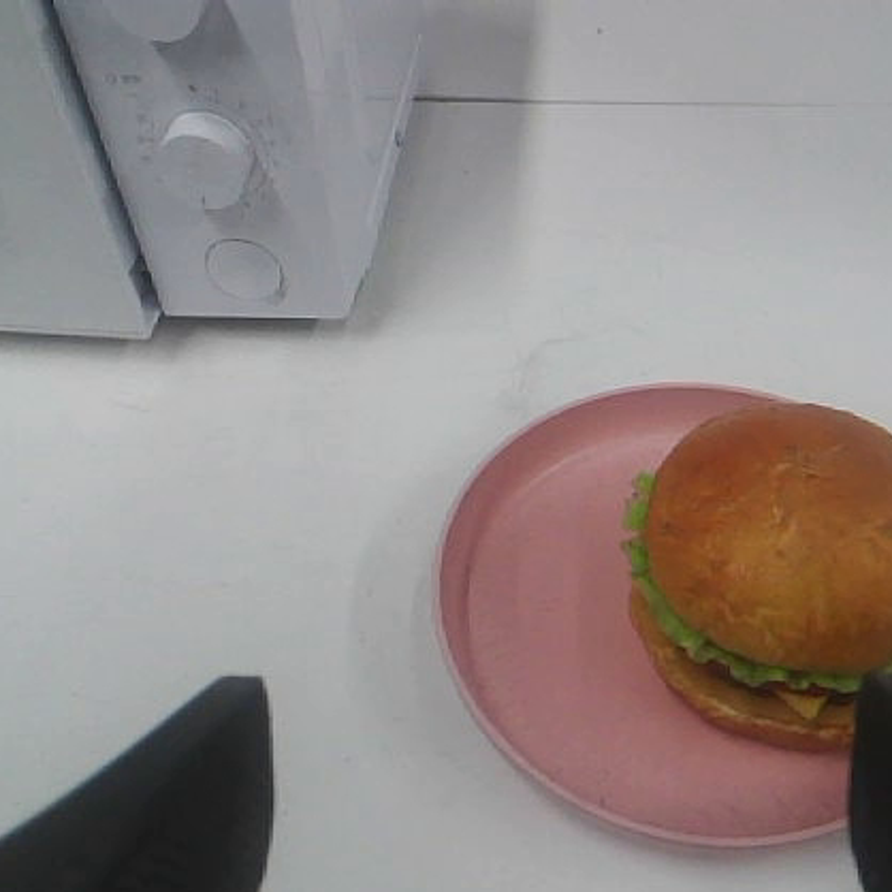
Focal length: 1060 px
foreground pick, the pink plate vs the round button at pixel (244, 267): pink plate
true width of the round button at pixel (244, 267) (centimeters): 3.5
